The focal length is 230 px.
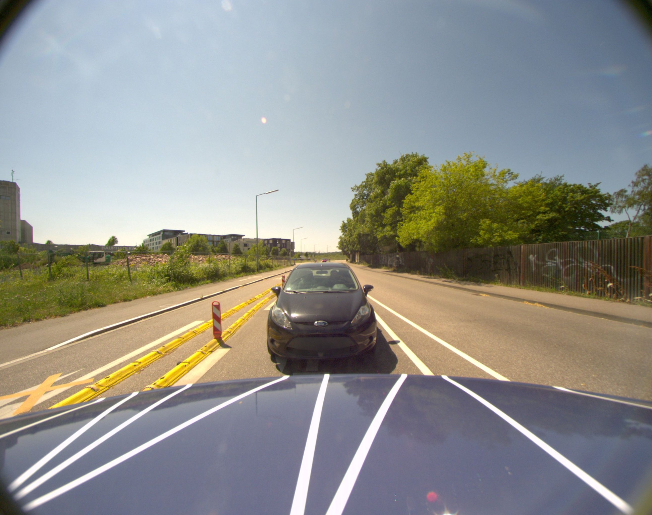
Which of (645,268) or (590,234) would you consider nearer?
(645,268)

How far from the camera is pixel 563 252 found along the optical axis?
30.0 feet

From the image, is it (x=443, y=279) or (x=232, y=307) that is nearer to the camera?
(x=232, y=307)

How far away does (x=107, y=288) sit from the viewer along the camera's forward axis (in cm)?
1085

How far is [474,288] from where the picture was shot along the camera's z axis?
38.7 ft

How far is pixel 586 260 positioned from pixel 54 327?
54.9ft

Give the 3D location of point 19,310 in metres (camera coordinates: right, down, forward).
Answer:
(-8.33, 1.36, 6.20)

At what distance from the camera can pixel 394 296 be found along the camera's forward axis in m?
9.97

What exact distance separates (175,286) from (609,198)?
270 ft

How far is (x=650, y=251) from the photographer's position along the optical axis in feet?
22.3

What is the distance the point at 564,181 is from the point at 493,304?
6290 cm

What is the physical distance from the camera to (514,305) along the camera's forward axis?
8.24 m

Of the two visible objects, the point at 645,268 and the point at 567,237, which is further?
the point at 567,237

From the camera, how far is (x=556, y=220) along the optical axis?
50523 millimetres

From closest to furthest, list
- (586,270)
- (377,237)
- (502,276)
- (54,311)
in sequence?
(54,311) < (586,270) < (502,276) < (377,237)

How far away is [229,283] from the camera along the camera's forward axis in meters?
15.7

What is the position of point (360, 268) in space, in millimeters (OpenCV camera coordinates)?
(5015, 1289, 34323)

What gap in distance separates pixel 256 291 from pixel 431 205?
12.3 m

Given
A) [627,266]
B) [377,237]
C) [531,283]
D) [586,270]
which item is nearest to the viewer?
[627,266]

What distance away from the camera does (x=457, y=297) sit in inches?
390

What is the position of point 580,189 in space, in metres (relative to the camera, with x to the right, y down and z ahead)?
(47.91, -13.30, 43.27)

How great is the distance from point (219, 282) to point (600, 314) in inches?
694

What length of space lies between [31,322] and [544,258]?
1744cm
